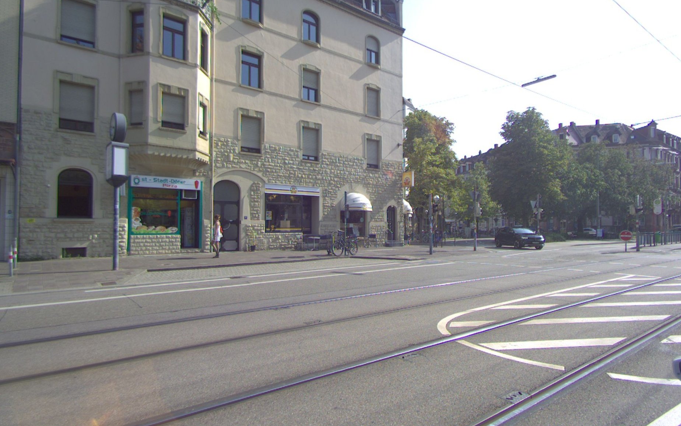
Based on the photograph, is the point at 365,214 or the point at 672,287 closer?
the point at 672,287

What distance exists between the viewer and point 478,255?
18791mm

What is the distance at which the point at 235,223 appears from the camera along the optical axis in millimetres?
19166

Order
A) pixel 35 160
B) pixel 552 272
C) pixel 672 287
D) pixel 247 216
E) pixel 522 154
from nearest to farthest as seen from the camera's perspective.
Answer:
pixel 672 287 < pixel 552 272 < pixel 35 160 < pixel 247 216 < pixel 522 154

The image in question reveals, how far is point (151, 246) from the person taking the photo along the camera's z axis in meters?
16.5

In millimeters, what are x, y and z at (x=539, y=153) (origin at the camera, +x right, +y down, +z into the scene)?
(19812, -5661, 36352)

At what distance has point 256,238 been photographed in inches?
773

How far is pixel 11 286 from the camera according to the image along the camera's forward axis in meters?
9.45

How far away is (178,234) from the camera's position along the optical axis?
64.9 feet

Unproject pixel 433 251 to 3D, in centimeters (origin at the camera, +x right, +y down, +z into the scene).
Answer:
(549, 217, 2138)

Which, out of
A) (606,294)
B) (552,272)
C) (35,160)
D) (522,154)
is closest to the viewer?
(606,294)

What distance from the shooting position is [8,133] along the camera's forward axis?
13.8 m

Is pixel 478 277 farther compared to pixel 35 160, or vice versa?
pixel 35 160

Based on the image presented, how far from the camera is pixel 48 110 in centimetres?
1454

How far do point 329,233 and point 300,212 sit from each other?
758cm

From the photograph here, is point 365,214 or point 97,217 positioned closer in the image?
point 97,217

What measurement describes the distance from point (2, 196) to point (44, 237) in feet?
6.41

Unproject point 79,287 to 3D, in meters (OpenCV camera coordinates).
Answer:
(-6.97, 1.92, 9.61)

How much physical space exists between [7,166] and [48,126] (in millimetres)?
2030

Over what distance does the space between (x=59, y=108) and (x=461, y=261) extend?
59.4 feet

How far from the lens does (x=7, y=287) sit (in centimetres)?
923

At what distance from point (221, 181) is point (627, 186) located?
176 feet

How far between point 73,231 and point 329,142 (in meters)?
14.0
